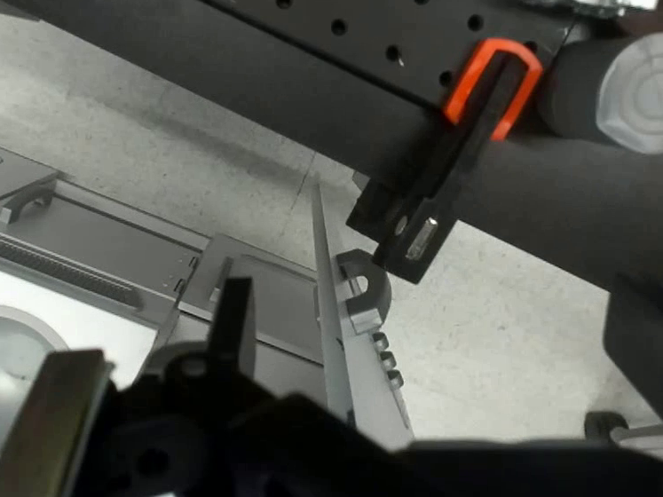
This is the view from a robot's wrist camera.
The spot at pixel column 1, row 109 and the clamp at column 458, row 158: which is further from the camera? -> spot at pixel column 1, row 109
